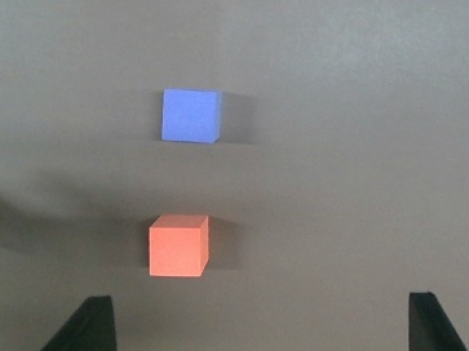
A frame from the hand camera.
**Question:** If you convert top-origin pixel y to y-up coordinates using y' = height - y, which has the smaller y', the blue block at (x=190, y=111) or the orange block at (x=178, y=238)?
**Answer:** the orange block

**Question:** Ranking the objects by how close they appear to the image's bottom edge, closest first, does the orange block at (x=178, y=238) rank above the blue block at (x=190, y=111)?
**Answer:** yes

